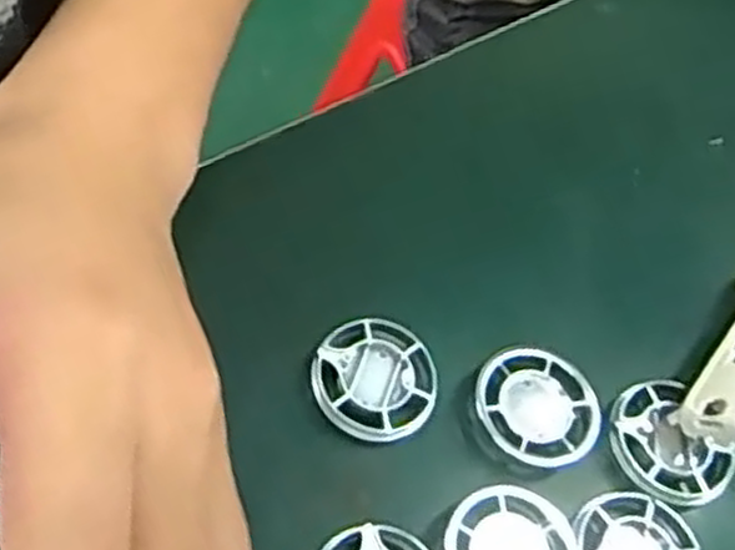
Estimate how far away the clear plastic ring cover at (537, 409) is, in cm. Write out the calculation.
Edge pixels: (473, 409), (600, 409)
Real size ~ 4.0 cm
Size in pixels = 600 - 473 = 127 px
Focal length ~ 960 px
Depth = focal length * real size / size in pixels = 960 * 4.0 / 127 = 30.2 cm
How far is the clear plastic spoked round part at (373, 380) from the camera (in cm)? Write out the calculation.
Edge pixels: (309, 378), (437, 378)
Real size ~ 4.1 cm
Size in pixels = 437 - 309 = 128 px
Depth = focal length * real size / size in pixels = 960 * 4.1 / 128 = 30.7 cm
